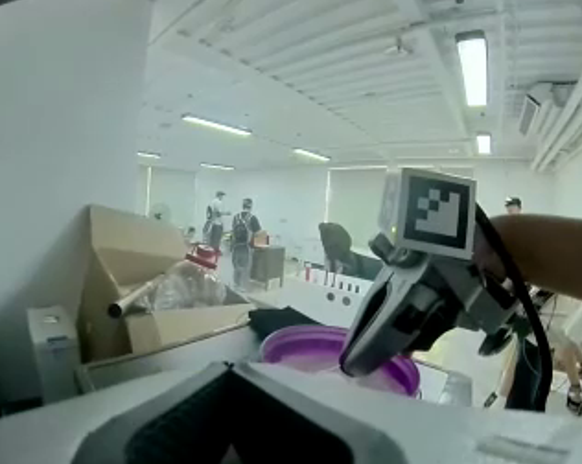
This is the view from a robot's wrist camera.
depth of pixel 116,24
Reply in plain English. The z-distance from the camera to pixel 116,24 is 101.5 centimetres.
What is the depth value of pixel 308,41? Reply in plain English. The distance from the camera to pixel 308,41 is 208.9 centimetres.
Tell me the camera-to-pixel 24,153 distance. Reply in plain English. Looking through the camera, pixel 24,153 is about 79.2 centimetres away.
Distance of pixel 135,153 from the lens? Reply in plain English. The depth of pixel 135,153 is 126.5 centimetres.
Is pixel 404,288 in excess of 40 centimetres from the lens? no
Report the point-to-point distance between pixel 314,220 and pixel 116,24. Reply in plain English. From pixel 314,220 to pixel 116,24 it is 450.2 centimetres.
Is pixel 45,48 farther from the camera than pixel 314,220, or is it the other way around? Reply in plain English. As for pixel 45,48 and pixel 314,220, the farther away is pixel 314,220.
